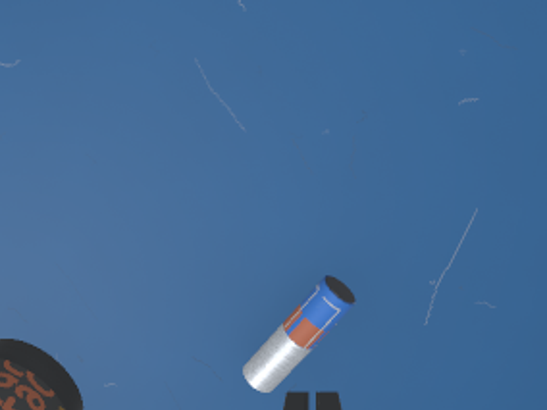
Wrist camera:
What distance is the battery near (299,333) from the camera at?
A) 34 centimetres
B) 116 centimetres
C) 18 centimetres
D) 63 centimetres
C)
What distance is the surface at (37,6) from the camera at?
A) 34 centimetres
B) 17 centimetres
B)
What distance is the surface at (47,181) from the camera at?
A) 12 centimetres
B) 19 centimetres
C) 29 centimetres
B)
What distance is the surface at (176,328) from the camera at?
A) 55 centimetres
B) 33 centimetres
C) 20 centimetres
C)
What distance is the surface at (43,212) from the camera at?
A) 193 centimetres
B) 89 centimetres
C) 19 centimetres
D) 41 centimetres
C)
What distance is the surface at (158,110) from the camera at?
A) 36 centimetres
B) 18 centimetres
B)
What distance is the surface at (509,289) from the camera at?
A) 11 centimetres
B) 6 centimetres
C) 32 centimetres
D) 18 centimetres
D)
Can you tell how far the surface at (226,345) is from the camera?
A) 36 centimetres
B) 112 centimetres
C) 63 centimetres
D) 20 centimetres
D)
